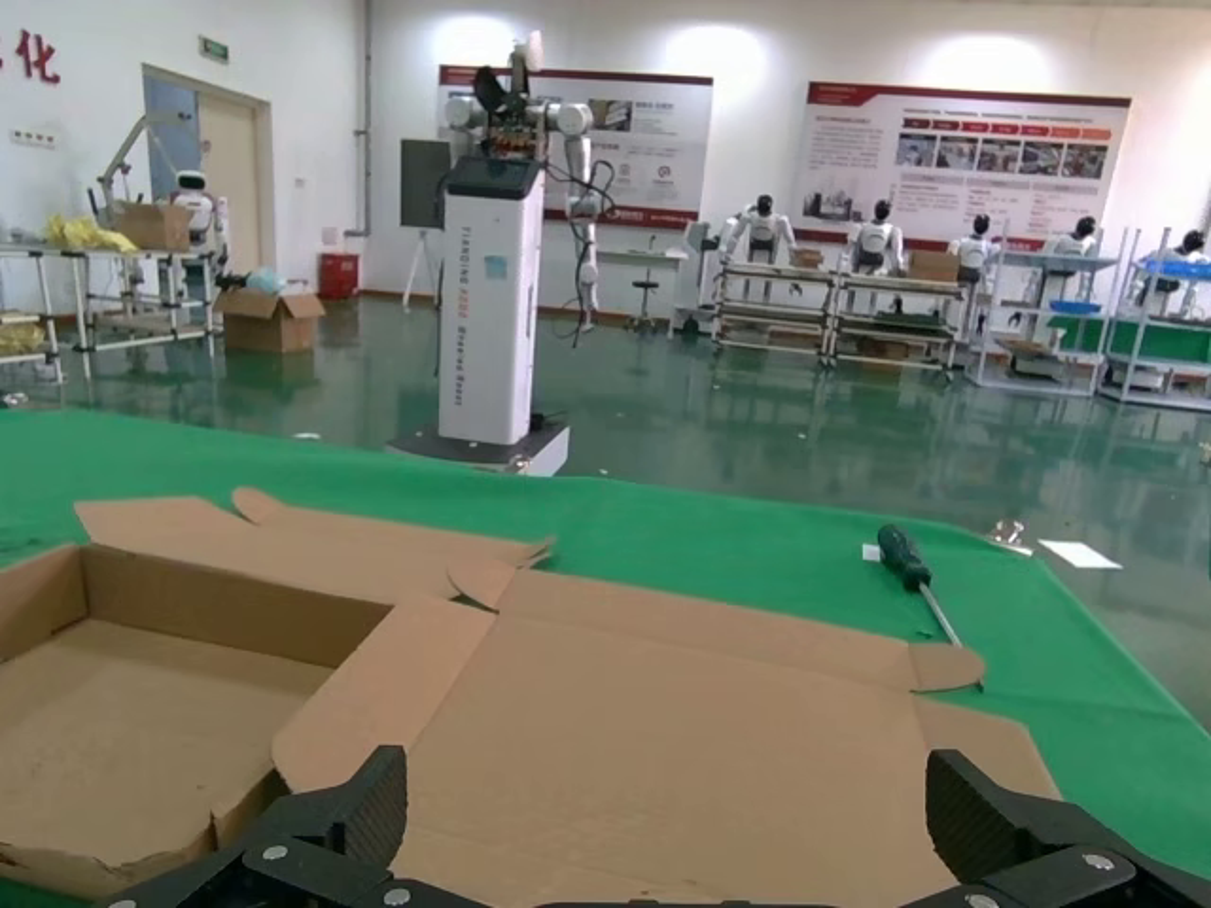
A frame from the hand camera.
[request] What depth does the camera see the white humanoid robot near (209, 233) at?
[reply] 5.017 m
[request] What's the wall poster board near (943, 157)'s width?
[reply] 1.138 m
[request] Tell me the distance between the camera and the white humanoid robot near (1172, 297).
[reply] 5.267 m
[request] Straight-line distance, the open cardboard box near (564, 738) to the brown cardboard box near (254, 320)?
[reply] 5.575 m
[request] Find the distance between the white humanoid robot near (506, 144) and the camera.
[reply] 2.585 m
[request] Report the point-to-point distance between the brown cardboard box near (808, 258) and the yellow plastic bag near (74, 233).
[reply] 5.111 m
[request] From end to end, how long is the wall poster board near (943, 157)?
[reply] 2.487 m
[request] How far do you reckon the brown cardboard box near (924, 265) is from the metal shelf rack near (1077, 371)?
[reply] 1.466 m
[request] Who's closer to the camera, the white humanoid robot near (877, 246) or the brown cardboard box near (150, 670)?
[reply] the brown cardboard box
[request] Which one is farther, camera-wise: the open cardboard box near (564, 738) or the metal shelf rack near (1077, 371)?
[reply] the metal shelf rack
